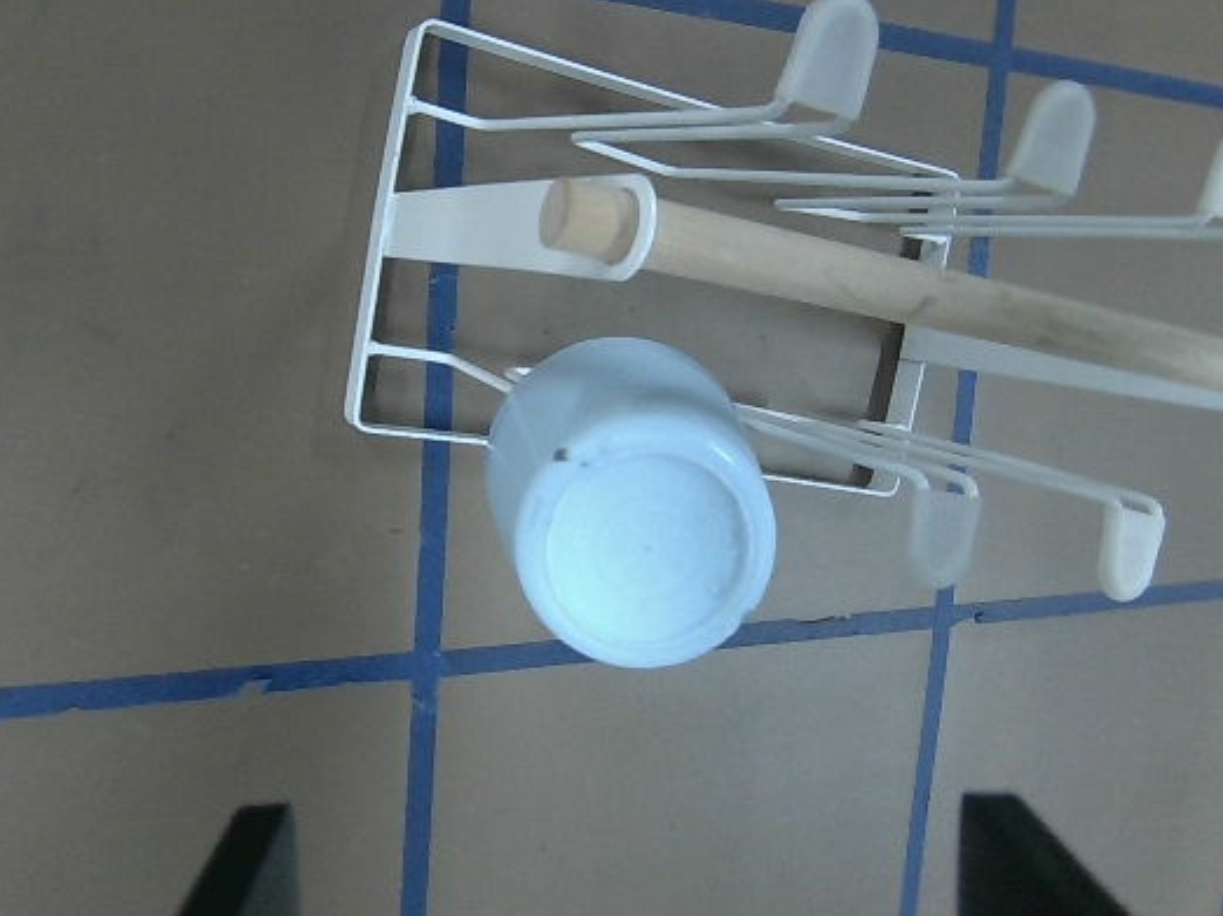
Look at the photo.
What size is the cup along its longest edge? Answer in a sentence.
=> The length of the cup is about 8.2 cm.
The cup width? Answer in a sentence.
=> The cup is approximately 5.7 cm in width.
